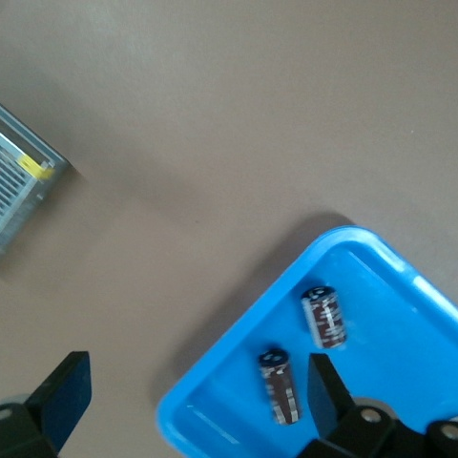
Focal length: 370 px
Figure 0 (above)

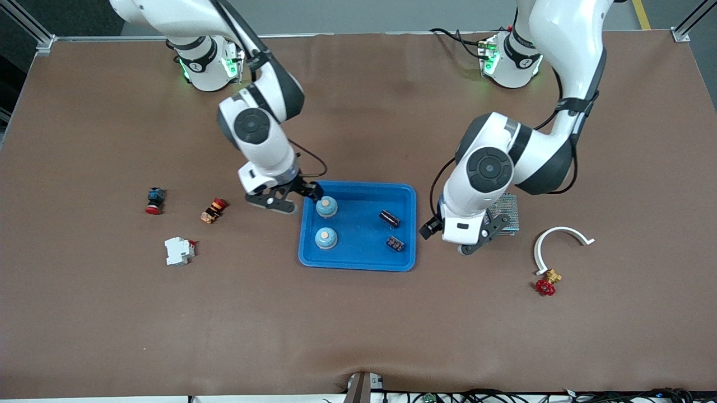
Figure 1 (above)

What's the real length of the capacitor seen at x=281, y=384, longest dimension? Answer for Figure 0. 0.067 m
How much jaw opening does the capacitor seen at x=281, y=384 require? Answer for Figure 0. 0.025 m
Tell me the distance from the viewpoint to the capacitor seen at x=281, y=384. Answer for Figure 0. 0.323 m
